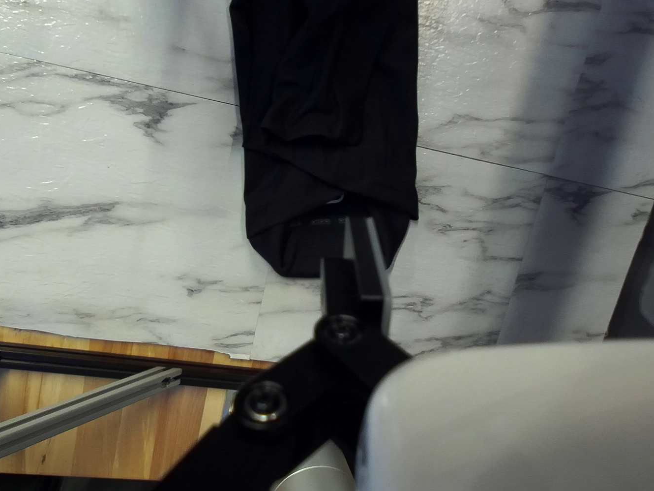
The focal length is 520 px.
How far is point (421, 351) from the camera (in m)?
0.64
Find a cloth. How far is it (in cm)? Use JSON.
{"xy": [323, 12], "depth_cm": 47.8}
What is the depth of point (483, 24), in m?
0.56
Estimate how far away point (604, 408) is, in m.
0.07
